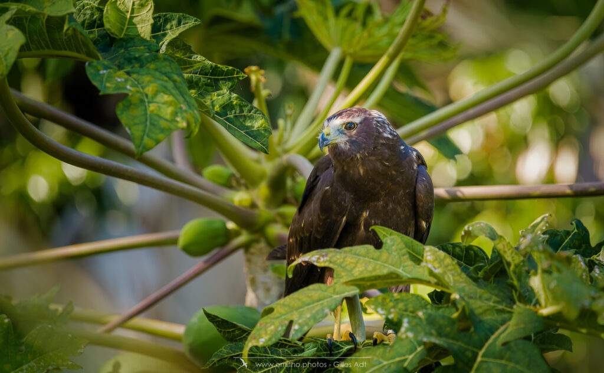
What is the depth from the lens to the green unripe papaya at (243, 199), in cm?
746.7
